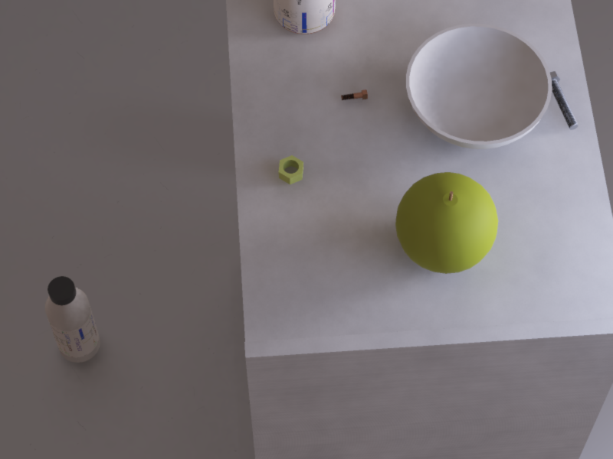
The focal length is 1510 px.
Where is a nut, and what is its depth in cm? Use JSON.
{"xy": [290, 163], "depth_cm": 123.4}
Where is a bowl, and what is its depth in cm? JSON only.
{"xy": [478, 86], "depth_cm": 127.1}
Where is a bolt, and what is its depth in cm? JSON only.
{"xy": [562, 102], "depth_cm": 125.7}
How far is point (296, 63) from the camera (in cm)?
128.8
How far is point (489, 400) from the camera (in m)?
1.27
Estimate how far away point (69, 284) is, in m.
1.68
